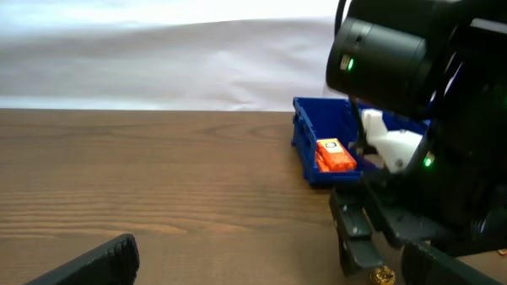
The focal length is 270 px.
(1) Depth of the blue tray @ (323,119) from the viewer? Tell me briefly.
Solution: Roughly 49.9 centimeters from the viewpoint.
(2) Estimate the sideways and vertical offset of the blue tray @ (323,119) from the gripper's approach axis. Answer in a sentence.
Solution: Go 8.2 centimeters right and 9.5 centimeters down.
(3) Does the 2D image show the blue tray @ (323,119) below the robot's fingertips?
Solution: No.
